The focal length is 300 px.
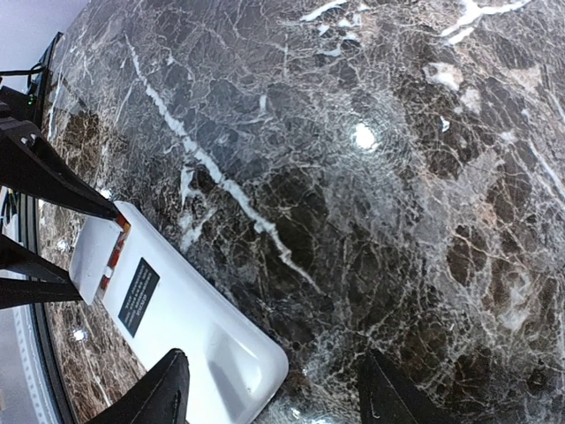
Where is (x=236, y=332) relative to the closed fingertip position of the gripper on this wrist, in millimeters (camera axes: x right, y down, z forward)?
(-14, -9, 8)

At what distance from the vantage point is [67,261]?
204 mm

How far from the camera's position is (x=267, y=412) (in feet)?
0.359

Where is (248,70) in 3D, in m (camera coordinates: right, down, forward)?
(-0.013, -0.074, 0.145)

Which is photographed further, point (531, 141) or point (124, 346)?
point (124, 346)

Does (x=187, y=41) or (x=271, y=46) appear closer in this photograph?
(x=271, y=46)

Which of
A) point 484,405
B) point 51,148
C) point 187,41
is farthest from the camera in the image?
point 187,41

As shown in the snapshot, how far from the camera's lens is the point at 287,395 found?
0.352 ft

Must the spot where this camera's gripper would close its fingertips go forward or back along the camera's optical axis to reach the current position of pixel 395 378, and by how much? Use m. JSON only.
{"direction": "back", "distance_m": 0.023}

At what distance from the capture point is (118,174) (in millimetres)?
183

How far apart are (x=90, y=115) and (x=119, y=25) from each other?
0.361 ft

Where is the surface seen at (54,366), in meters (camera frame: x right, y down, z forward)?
(-0.202, 0.141, 0.202)

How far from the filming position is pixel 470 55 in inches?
3.72

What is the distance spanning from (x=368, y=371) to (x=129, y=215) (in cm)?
13.3

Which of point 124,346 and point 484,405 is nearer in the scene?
point 484,405

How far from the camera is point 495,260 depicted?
82mm

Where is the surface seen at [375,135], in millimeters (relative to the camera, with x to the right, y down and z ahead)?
(39, -30, 109)

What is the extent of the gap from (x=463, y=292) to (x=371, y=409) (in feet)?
0.165

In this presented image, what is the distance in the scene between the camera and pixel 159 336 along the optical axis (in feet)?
0.390

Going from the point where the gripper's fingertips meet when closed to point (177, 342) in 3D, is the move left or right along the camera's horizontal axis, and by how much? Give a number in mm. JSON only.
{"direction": "left", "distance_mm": 40}

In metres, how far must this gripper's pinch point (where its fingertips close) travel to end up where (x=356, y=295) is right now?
0.038

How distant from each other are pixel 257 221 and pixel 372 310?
2.33 inches

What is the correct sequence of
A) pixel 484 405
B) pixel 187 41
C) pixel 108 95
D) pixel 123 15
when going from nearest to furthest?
pixel 484 405 → pixel 187 41 → pixel 108 95 → pixel 123 15

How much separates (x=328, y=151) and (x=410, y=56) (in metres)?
0.056

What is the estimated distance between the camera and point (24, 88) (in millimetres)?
383

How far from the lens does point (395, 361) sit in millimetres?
92
